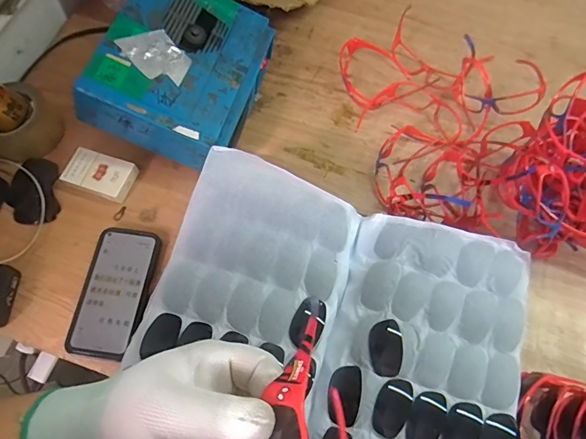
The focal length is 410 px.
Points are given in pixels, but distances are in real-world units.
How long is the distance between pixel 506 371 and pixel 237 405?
1.057 ft

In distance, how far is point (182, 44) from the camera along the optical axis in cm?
54.2

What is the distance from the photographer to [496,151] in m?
0.603

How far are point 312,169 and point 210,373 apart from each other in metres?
0.406

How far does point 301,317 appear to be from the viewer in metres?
0.443

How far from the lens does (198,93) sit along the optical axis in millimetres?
528

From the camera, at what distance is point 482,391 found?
408mm

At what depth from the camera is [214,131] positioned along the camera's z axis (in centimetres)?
52.4

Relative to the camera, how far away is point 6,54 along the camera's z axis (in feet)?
2.075

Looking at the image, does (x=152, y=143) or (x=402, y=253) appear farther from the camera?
(x=152, y=143)

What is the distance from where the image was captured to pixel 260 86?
656 millimetres

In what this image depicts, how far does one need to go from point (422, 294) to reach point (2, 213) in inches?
22.52

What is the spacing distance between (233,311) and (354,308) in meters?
0.129

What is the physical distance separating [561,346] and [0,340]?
2.489 ft

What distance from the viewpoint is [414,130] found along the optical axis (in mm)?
617

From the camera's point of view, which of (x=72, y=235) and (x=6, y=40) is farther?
(x=6, y=40)

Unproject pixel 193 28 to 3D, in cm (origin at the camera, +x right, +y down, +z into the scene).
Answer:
(-13.9, -26.7, 56.8)

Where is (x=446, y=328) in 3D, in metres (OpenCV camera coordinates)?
(0.161, 0.114, 0.426)

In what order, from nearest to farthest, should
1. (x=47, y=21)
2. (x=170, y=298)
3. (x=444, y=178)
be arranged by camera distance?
(x=170, y=298)
(x=444, y=178)
(x=47, y=21)

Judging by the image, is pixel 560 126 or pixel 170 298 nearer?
pixel 170 298

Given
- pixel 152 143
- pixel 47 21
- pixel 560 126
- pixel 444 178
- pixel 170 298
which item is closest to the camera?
pixel 170 298

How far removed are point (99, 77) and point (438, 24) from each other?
22.50 inches

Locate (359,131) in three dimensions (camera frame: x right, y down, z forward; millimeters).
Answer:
(103, -136, 633)
